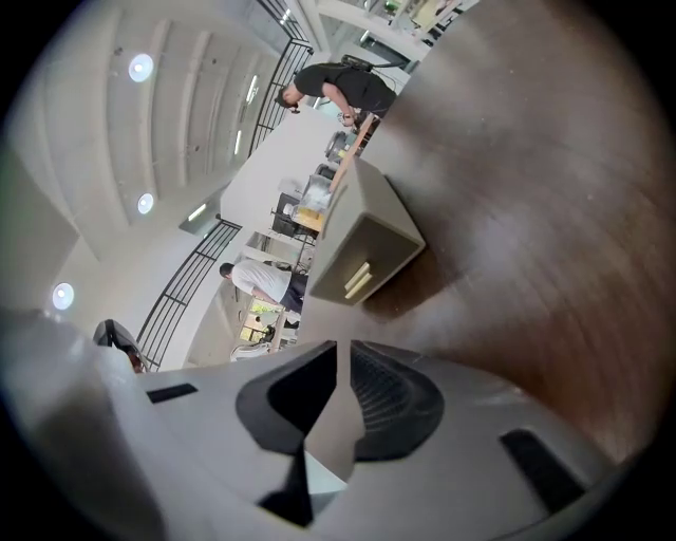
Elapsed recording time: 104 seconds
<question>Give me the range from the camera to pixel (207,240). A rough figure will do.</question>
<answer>Close to 3.7 m.</answer>
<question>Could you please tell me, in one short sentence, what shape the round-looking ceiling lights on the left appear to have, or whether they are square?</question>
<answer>The ceiling lights on the left are round.</answer>
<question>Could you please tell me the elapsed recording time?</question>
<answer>104 seconds</answer>
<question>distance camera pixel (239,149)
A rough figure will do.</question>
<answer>Somewhere near 4.0 m.</answer>
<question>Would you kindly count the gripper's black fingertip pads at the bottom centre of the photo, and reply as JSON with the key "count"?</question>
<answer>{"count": 2}</answer>
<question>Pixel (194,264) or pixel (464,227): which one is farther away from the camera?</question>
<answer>Farther: pixel (194,264)</answer>
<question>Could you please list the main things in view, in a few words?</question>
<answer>Gripper, box-shaped object, wooden surface, people, railings, lights</answer>
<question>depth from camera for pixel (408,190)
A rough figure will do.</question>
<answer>Around 0.2 m.</answer>
